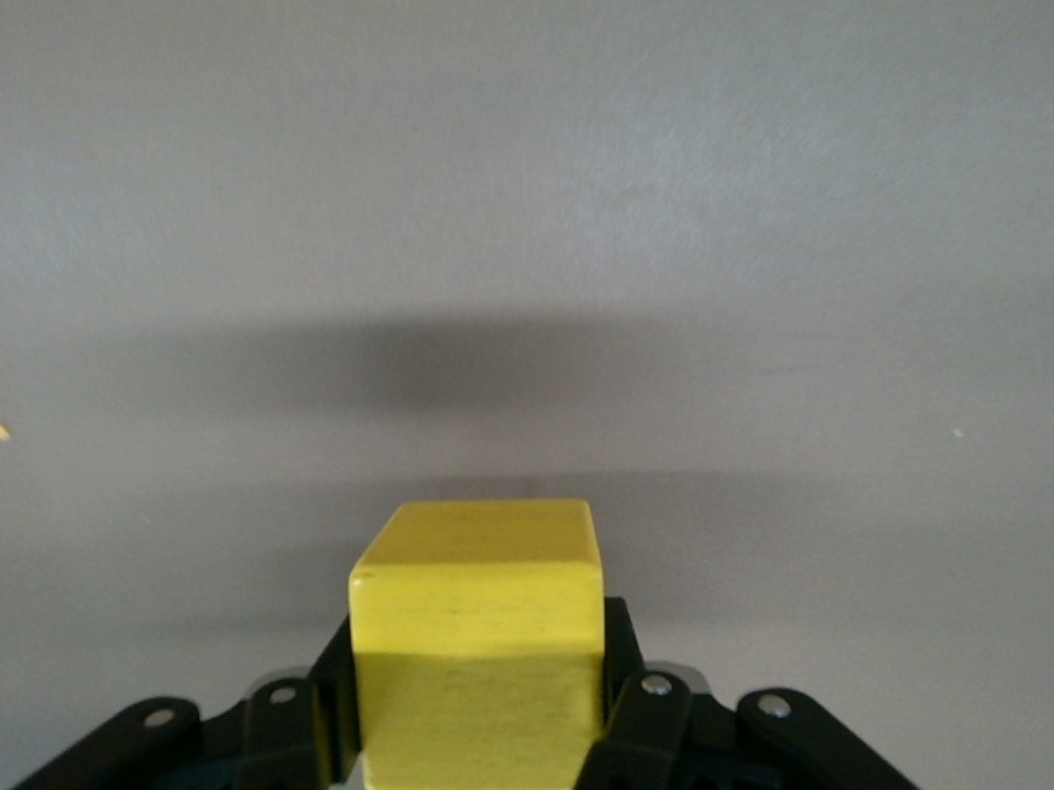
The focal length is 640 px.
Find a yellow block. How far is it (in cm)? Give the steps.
Position in the image: (478, 596)
Endpoints: (353, 645), (601, 645)
Size in the image = 601 − 353 = 248 px
Physical size ≈ 4.9 cm
Depth = focal length × physical size ÷ size in the image = 640 × 4.9 ÷ 248 = 12.6 cm
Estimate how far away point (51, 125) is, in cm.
18.0
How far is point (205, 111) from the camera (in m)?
0.176
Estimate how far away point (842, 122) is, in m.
0.165
